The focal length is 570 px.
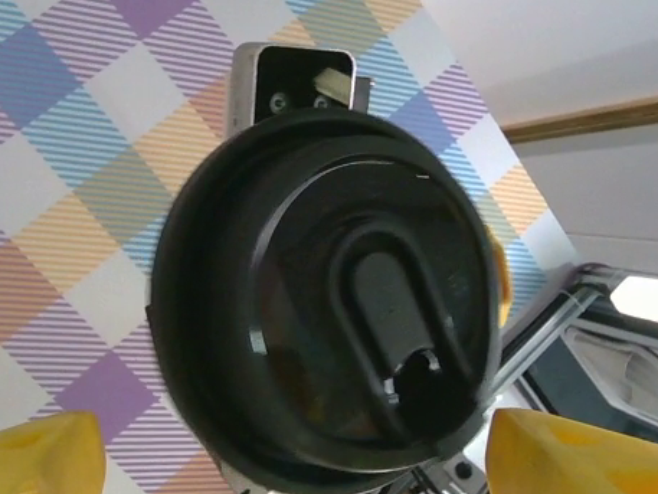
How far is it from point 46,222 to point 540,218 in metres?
0.68

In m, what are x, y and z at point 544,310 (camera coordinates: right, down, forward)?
(0.316, 0.092, 0.856)

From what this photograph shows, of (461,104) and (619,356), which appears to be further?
(619,356)

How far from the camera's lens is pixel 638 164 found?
2286mm

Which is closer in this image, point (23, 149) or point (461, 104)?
point (23, 149)

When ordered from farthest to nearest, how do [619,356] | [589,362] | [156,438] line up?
1. [589,362]
2. [619,356]
3. [156,438]

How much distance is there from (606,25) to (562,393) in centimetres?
285.3

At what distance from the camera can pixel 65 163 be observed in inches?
25.04

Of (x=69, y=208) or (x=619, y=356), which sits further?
(x=619, y=356)

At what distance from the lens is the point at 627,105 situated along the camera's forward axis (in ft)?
6.94

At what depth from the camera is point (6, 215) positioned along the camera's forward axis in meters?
0.62

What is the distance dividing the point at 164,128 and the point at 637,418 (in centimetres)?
403.8

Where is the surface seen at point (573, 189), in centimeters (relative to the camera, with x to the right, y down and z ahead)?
(113.6, -27.0, 270.3)

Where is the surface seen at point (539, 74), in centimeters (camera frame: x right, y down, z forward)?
(84.7, -70.0, 231.7)

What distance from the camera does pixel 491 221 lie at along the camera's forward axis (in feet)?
2.74

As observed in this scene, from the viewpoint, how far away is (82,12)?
2.048ft

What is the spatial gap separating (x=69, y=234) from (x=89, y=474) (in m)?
0.62

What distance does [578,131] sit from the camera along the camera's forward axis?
237.6 centimetres

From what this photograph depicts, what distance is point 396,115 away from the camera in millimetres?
767

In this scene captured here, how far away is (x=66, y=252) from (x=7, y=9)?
0.28 m

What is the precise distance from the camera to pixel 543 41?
2165mm

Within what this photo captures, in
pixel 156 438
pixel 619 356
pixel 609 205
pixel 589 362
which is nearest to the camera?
pixel 156 438
